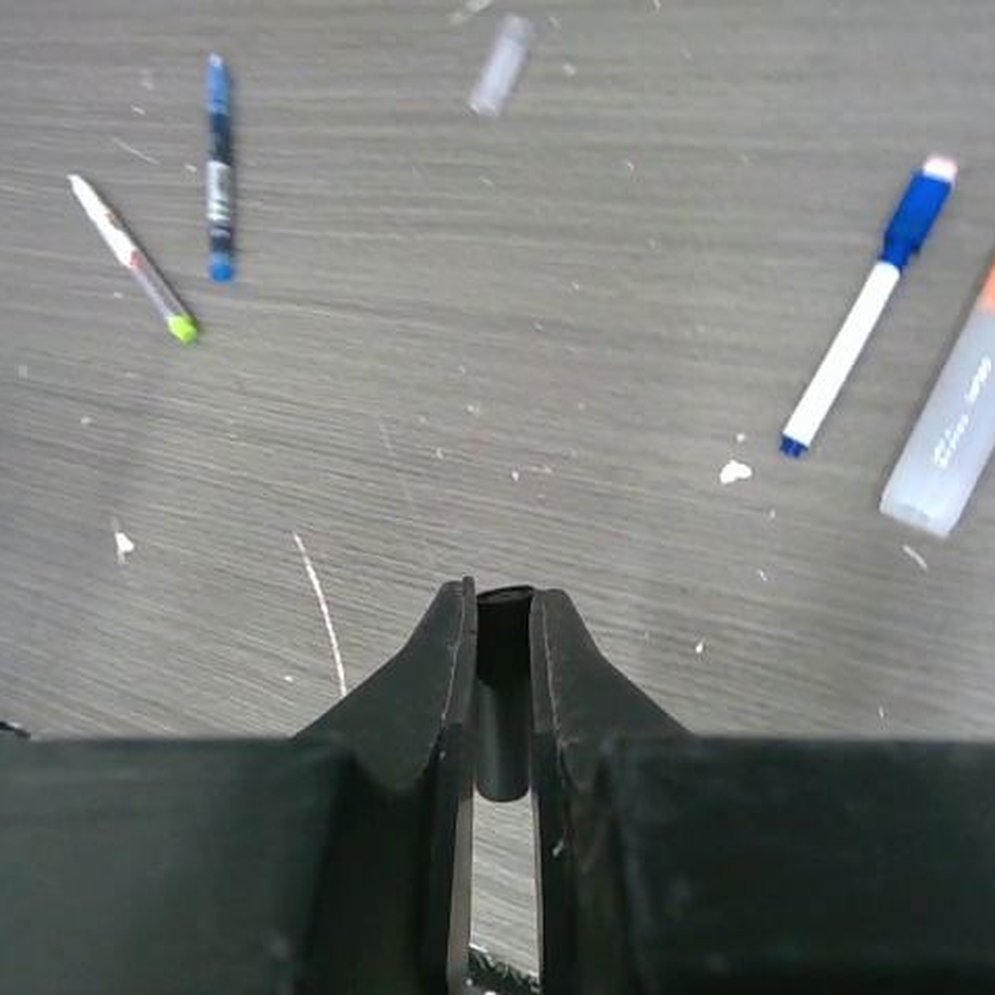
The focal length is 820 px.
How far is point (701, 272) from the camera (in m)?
0.304
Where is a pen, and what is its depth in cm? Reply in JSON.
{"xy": [931, 185], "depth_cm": 26.8}
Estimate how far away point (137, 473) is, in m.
0.384
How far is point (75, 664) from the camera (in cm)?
38.1
